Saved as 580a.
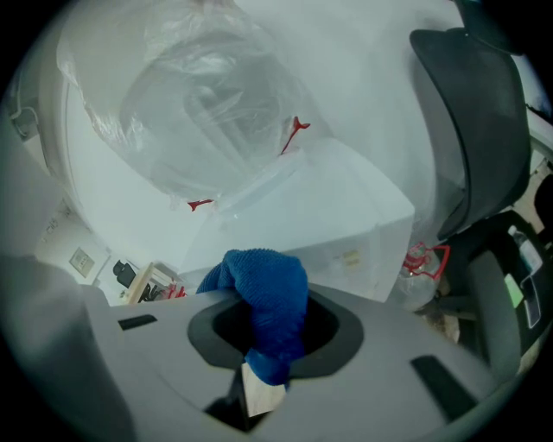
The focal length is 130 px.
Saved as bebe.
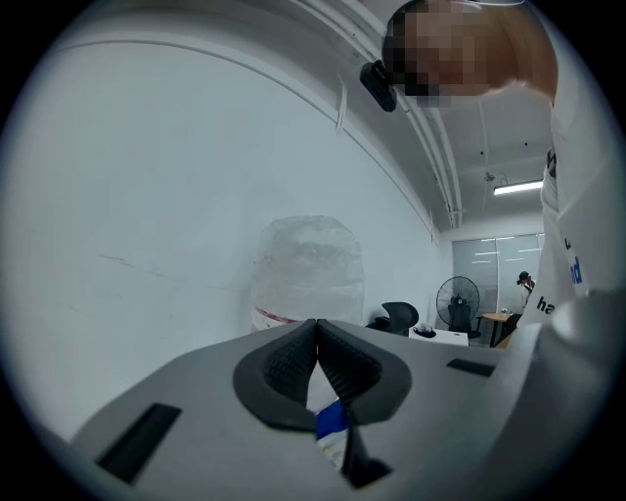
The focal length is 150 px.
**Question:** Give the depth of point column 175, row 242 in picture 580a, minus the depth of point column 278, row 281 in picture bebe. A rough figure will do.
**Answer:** 40 centimetres.

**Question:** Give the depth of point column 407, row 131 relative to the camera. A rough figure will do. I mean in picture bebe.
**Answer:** 128 centimetres.

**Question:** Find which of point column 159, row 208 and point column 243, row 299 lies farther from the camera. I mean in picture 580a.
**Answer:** Point column 159, row 208.

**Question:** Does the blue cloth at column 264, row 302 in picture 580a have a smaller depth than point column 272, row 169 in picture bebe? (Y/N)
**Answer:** Y.

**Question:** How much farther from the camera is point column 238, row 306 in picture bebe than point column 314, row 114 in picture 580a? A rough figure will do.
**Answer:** 13 centimetres.

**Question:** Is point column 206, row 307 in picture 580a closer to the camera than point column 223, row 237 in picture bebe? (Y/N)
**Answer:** Y.

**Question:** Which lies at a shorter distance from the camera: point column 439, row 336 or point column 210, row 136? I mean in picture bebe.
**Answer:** Point column 210, row 136.

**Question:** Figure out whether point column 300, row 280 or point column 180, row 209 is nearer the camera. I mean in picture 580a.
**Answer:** Point column 300, row 280.

